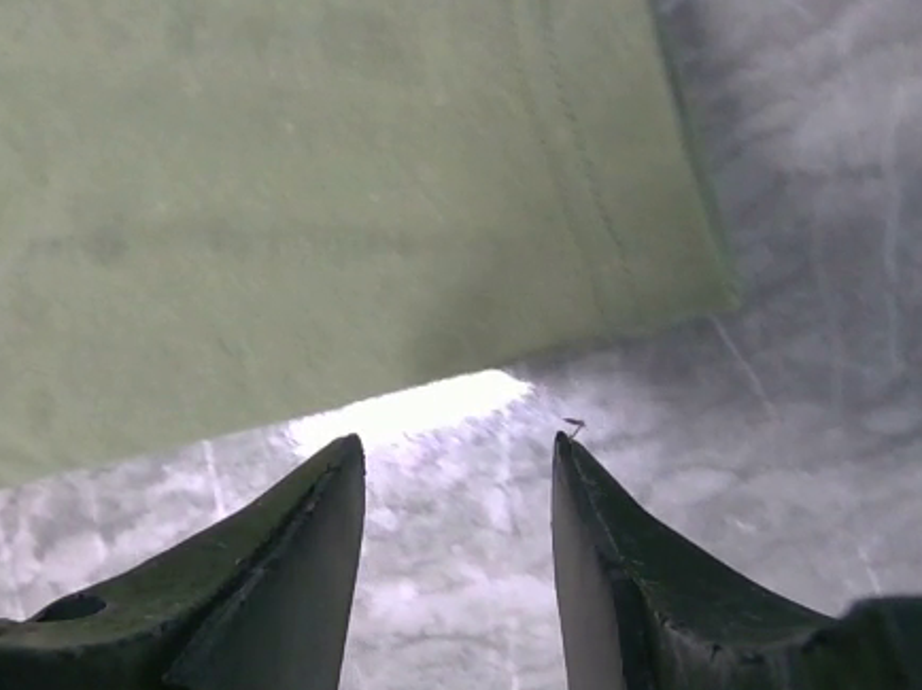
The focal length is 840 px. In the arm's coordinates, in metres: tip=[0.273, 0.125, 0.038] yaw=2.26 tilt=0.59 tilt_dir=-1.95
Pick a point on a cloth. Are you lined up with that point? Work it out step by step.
Cloth: pixel (181, 147)
Where the gripper would land: (503, 397)
Error right in the picture ≈ -0.069 m
Error up in the picture ≈ 0.049 m
Picture right, in the arm's axes = (cos(yaw), sin(yaw)) = (cos(2.26), sin(2.26)) = (-0.636, 0.772)
Picture up, in the arm's axes = (-sin(yaw), cos(yaw)) = (-0.772, -0.636)
Move = error right × picture right + error up × picture up = -0.069 × (-0.636, 0.772) + 0.049 × (-0.772, -0.636) = (0.006, -0.084) m
Goal = tip + move = (0.273, 0.125) + (0.006, -0.084) = (0.279, 0.041) m
Distance to move = √(0.006² + (-0.084)²) = 0.084 m
Lined up (within 0.02 m)? 0.084 ≥ 0.02, so no
